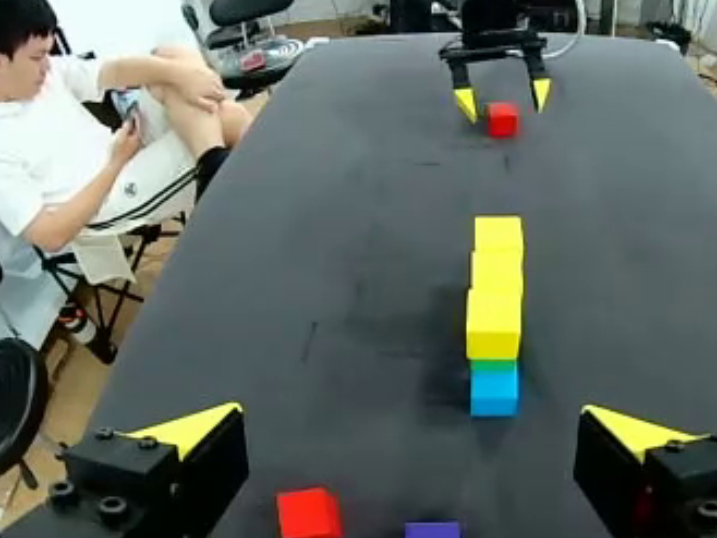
- Please say whether the red cube located at (308, 512) appears left or right of the blue cube located at (491, 377) in the photo. Return JSON.
- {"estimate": "left"}
- In this wrist photo, which way must the yellow cube located at (491, 310) be shifted sideways to sit at the horizontal centre? Return JSON.
- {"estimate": "left"}
- width of the yellow cube located at (491, 310) more than 5.1 centimeters? Return JSON.
- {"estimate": false}
